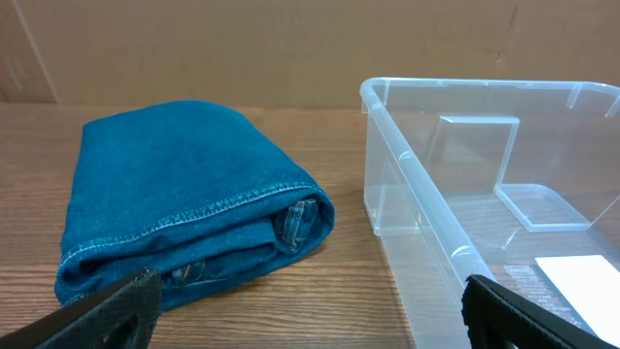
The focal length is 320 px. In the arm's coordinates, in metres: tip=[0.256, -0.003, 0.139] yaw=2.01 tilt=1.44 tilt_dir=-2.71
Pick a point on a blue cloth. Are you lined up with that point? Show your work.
Blue cloth: pixel (197, 206)
Spot straight below the gripper: below the picture
Error right in the picture ~ -0.084 m
Error up in the picture ~ 0.128 m
Picture right, in the arm's axes = (cos(yaw), sin(yaw)) = (cos(2.01), sin(2.01)) = (-0.425, 0.905)
Picture up, in the arm's axes = (-sin(yaw), cos(yaw)) = (-0.905, -0.425)
Move = error right * picture right + error up * picture up = -0.084 * (-0.425, 0.905) + 0.128 * (-0.905, -0.425) = (-0.080, -0.130) m
New position = tip + move = (0.256, -0.003) + (-0.080, -0.130) = (0.176, -0.133) m
Length of the move = sqrt((-0.080)**2 + (-0.130)**2) = 0.153 m
Lined up (within 0.02 m)? 0.153 >= 0.02, so no
